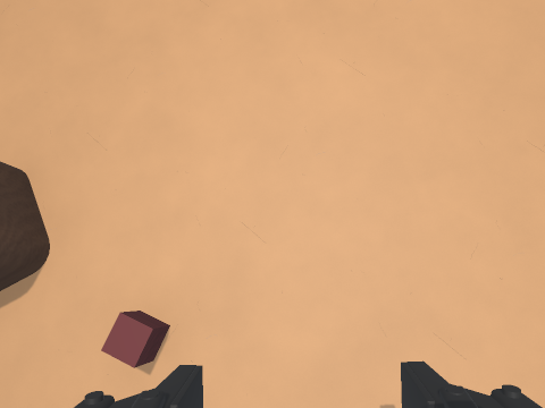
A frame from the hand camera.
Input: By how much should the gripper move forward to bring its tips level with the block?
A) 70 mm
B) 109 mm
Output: B
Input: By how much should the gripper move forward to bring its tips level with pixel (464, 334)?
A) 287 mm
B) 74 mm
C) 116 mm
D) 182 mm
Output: C
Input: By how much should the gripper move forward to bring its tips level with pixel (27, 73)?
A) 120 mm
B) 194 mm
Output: B
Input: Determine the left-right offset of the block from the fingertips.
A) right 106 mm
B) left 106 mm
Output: B
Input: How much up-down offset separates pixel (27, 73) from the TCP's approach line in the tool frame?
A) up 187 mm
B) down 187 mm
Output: A
